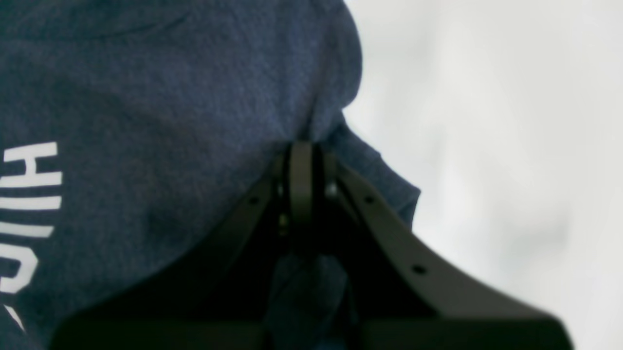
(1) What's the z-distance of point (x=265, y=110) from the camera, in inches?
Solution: 4.8
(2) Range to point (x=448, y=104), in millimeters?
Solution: 142
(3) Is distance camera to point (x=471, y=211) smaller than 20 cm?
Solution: Yes
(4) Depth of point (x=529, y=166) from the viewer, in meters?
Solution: 0.141
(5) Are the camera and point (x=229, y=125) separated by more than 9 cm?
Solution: Yes
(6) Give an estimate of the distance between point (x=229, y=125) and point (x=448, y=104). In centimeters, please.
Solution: 11.3
